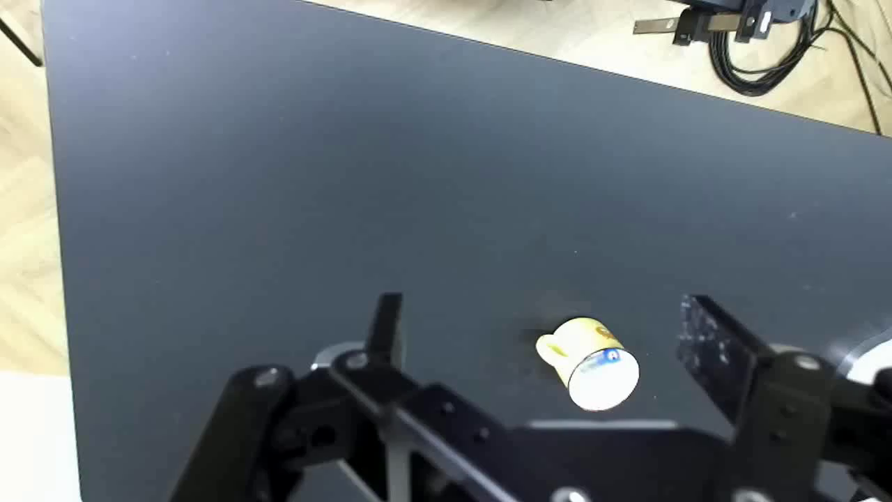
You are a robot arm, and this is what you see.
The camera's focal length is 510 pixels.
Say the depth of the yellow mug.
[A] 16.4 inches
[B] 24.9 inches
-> [B]
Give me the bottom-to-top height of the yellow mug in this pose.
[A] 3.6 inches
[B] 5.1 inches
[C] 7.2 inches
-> [A]
